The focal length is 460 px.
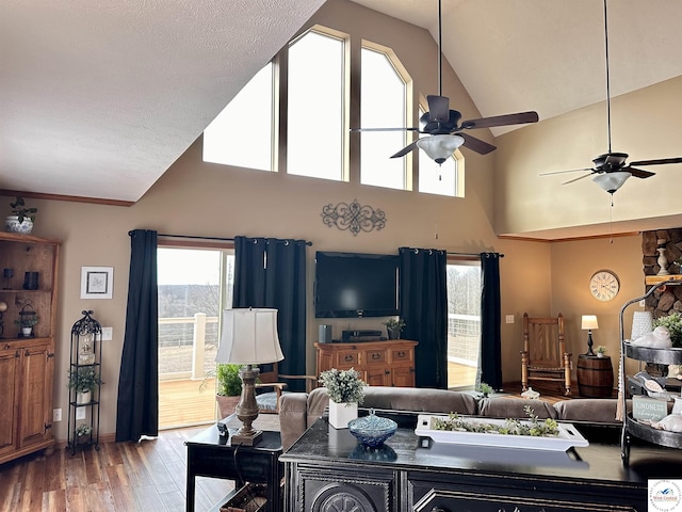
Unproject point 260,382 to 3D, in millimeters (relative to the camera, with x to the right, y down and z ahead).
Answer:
(-892, 1400, 5074)

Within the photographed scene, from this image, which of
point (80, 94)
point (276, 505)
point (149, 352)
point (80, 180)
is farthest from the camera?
point (149, 352)

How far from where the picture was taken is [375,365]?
575cm

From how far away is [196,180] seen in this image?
5254 millimetres

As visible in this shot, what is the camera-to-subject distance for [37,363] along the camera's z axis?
421 cm

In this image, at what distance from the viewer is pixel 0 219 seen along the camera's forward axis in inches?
173

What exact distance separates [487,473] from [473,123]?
2.08 m

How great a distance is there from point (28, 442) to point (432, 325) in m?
4.84

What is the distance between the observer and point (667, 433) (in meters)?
1.60

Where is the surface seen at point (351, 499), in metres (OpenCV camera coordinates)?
(0.04, 0.91, 1.71)

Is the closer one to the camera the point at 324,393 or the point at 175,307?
the point at 324,393

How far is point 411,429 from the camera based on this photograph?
214 centimetres

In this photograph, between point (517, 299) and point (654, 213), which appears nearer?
point (654, 213)

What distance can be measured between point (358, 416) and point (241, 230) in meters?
3.58

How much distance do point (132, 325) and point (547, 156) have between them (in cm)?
584

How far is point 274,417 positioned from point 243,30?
130 inches

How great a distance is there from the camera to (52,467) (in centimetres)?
398

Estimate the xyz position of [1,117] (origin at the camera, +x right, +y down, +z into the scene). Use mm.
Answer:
(-1776, -722, 2395)

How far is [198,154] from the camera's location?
5285 millimetres

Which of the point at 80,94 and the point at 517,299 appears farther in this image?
the point at 517,299

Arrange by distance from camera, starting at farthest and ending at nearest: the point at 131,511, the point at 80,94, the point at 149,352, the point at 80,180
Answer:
1. the point at 149,352
2. the point at 80,180
3. the point at 131,511
4. the point at 80,94

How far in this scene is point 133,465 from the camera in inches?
160

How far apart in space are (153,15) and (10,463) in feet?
13.9
